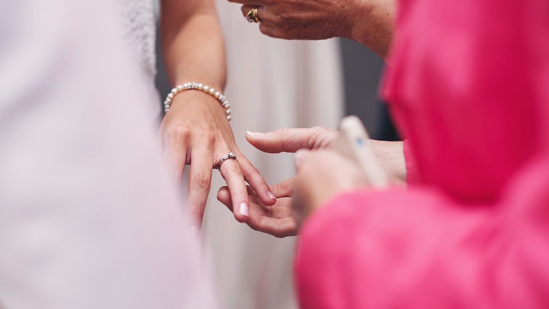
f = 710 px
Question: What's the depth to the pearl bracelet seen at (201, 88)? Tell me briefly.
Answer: Approximately 27.6 in.

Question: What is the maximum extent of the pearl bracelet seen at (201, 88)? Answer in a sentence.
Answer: That's around 2.4 in.

